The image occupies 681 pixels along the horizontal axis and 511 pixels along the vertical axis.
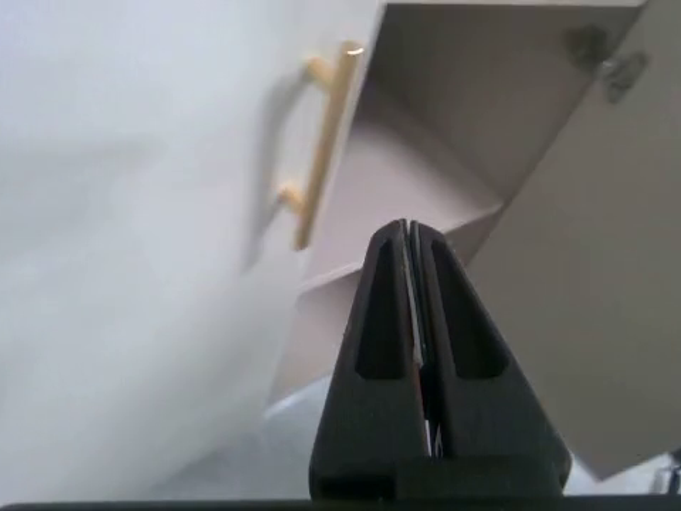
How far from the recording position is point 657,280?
558 mm

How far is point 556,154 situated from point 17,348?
1.942ft

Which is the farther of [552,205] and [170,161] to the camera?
[552,205]

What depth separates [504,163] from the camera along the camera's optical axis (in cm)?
65.5

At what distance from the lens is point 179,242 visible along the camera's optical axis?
11.31 inches

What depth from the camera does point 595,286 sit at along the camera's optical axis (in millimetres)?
621

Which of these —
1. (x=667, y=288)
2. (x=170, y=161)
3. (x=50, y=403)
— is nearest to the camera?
(x=170, y=161)

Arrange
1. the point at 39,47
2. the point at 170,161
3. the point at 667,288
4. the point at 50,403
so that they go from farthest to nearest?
the point at 667,288 → the point at 50,403 → the point at 170,161 → the point at 39,47

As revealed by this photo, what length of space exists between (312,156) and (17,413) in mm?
258

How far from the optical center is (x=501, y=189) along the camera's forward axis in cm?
67.3

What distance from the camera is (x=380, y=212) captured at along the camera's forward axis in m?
0.588

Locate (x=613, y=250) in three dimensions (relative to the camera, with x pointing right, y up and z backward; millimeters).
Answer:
(360, 7, -584)

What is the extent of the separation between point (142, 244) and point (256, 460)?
528 mm

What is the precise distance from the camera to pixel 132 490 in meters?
0.598

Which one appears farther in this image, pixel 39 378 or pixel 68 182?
pixel 39 378

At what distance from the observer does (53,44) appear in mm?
171

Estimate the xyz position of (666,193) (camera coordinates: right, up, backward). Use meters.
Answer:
(0.383, 0.073, -0.516)

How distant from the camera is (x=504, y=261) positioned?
0.711 metres

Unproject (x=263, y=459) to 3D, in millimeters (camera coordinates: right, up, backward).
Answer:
(-115, -305, -700)

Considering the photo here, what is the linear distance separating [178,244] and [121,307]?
0.186ft

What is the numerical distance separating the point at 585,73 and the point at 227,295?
19.07 inches

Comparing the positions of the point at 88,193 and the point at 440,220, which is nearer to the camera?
the point at 88,193

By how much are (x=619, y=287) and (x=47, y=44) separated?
0.652 meters
